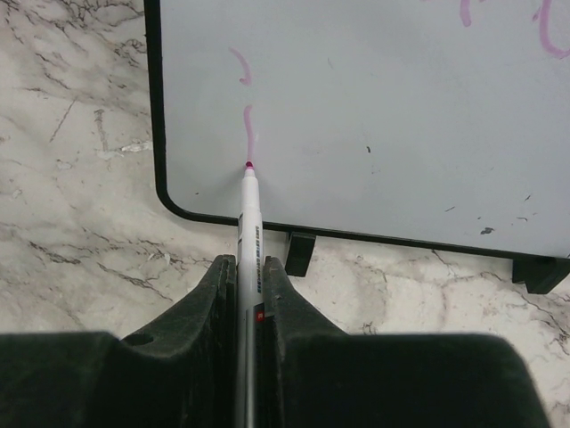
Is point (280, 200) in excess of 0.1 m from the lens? yes
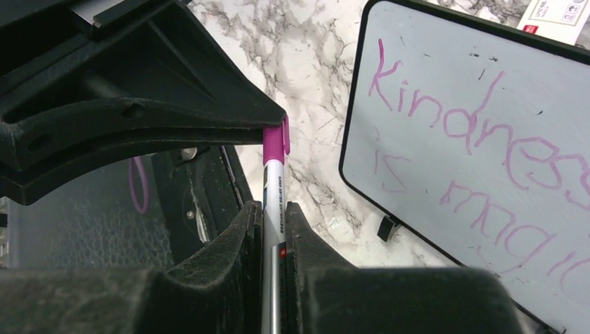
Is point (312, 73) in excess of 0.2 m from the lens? yes
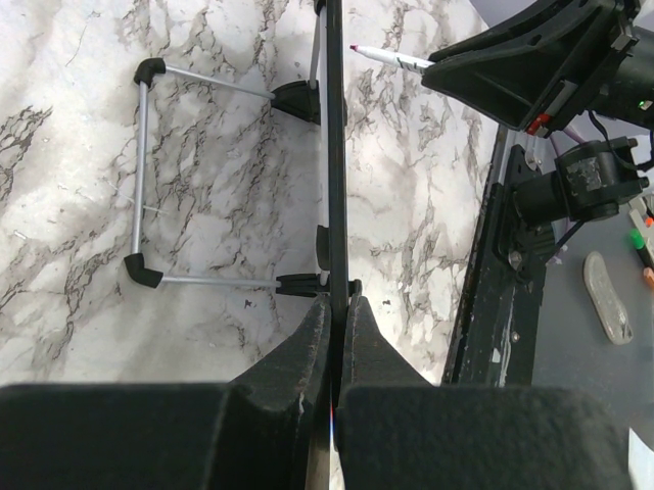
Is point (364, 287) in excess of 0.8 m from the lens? no
